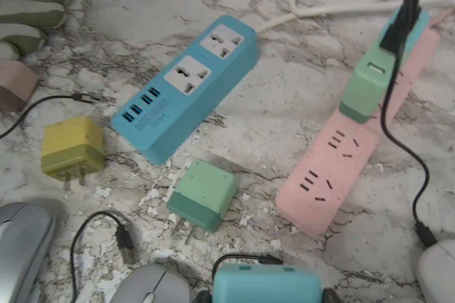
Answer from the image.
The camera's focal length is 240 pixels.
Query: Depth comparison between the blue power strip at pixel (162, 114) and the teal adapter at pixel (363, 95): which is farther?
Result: Farther: the blue power strip
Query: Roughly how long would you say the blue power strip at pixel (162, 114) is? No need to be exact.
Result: close to 156 mm
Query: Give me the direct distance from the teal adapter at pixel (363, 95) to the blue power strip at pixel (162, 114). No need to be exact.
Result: Somewhere around 164 mm.
